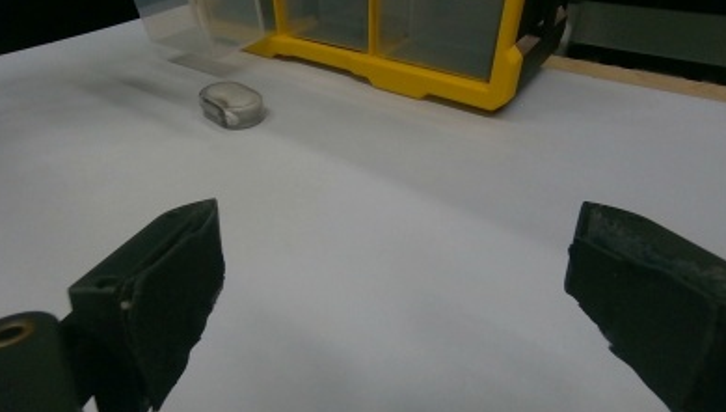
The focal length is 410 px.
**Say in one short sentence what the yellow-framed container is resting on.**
The yellow-framed container is resting on a white surface.

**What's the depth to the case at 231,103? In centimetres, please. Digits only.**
33.0

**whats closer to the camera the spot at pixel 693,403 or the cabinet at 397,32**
spot at pixel 693,403

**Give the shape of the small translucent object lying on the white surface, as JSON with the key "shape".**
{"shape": "oval"}

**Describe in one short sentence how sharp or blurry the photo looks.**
The photo looks slightly soft and a little grainy.

